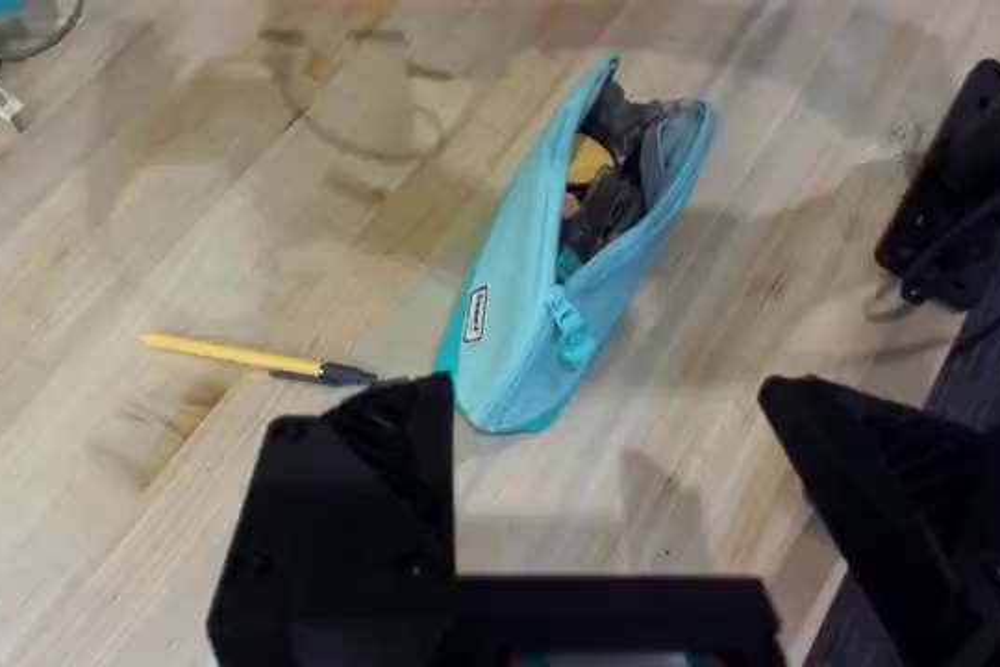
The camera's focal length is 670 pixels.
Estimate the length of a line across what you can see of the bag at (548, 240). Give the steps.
True size ≈ 9.1 cm
Opposite edges: (496, 211), (633, 288)
Apparent size = sqrt((633 - 496)^2 + (288 - 211)^2) = 157 px
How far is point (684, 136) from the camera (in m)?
0.40
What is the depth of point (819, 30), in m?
0.51
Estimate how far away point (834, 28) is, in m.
0.52
